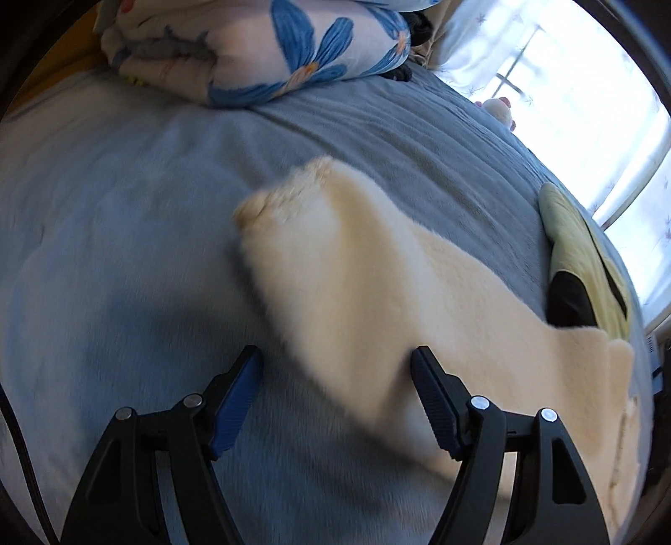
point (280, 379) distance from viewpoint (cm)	10
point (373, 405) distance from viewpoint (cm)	10
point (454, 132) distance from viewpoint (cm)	36
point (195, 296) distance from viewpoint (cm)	11
